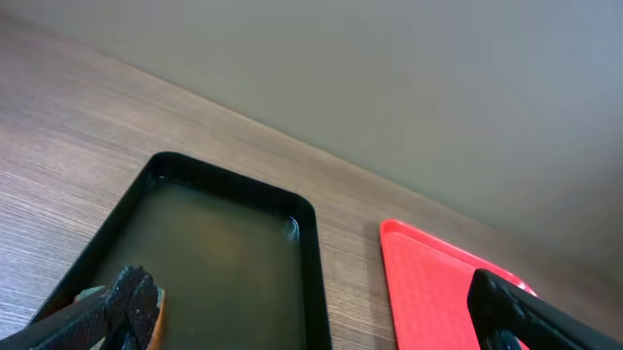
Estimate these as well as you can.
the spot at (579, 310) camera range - 570 millimetres
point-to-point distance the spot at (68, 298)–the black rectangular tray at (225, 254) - 128 millimetres
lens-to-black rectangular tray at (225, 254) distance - 308 millimetres
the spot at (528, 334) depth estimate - 71 millimetres
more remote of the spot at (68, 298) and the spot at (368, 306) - the spot at (368, 306)
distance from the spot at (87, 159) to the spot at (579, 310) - 808 millimetres
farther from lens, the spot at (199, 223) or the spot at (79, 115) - the spot at (79, 115)
